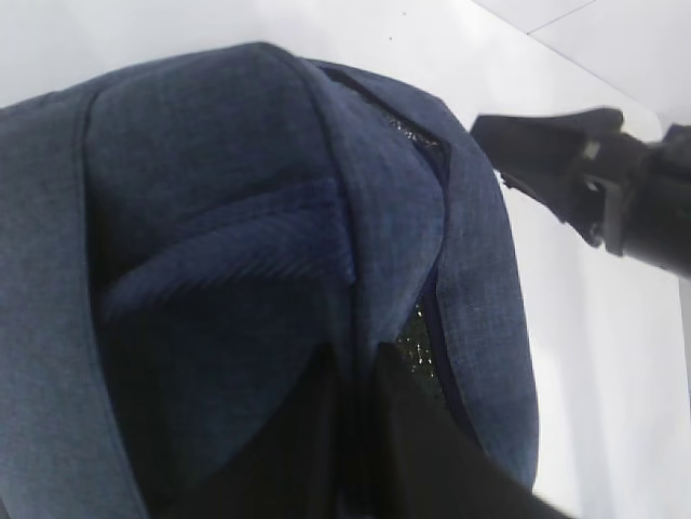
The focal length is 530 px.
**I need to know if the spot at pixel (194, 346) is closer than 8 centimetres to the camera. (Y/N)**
N.

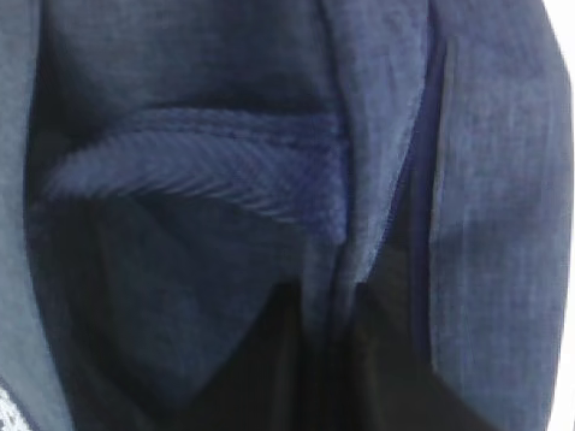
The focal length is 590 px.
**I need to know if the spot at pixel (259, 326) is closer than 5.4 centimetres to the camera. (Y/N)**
N.

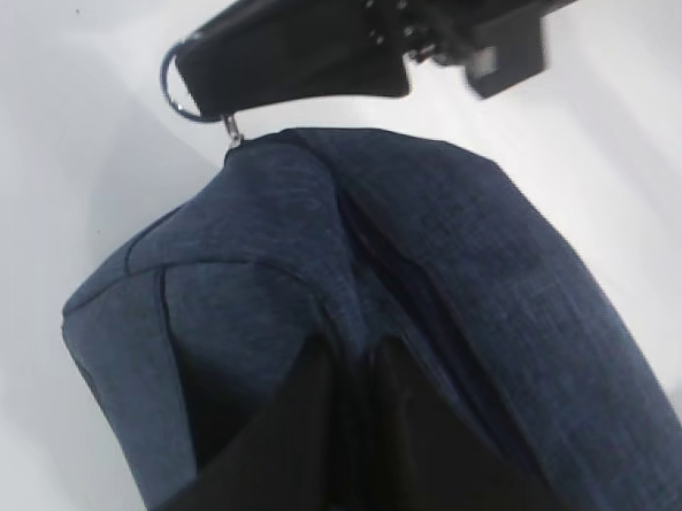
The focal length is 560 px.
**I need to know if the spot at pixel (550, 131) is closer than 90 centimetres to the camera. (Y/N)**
Y.

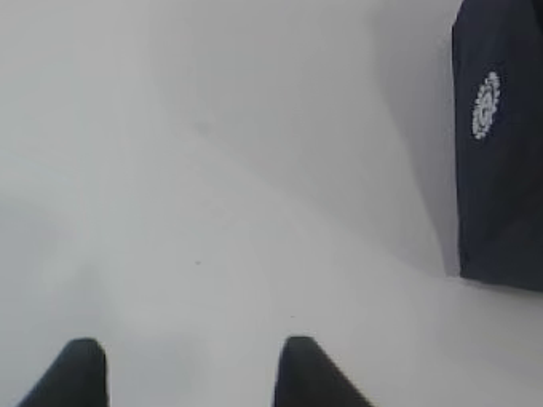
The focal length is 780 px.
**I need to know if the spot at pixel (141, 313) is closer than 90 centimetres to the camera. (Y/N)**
Y.

